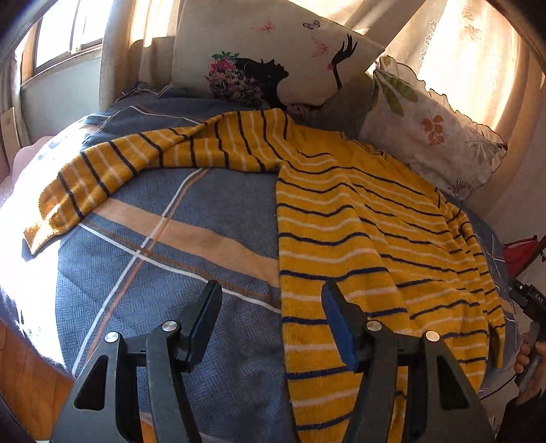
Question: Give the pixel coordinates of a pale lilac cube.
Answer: Not in view.

